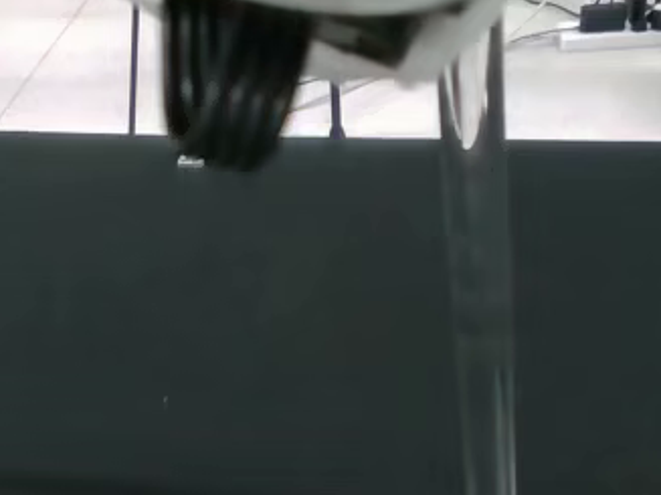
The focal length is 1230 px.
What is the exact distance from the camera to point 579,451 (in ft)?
1.861

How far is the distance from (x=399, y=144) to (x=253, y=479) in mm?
321

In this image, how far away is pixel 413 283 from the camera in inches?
26.95

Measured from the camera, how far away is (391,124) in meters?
2.367

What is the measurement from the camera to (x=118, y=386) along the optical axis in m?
0.622

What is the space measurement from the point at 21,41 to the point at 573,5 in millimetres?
1227

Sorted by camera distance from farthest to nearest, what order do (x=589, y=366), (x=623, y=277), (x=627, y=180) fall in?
(x=627, y=180)
(x=623, y=277)
(x=589, y=366)

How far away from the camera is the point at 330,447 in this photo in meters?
0.577

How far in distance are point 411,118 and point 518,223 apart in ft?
5.481

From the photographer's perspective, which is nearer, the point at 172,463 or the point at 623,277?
the point at 172,463

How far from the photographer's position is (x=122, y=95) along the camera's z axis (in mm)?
2542

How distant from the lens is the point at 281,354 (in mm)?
637

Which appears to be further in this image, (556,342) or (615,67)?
(615,67)

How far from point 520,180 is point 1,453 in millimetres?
360

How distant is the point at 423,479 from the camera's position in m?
0.557

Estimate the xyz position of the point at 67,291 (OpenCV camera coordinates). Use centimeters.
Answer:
(-15.0, 2.5, 69.5)

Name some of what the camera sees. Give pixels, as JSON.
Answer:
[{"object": "rod", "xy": [480, 415]}]

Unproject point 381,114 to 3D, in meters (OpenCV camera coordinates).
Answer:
(0.096, -0.255, 2.408)
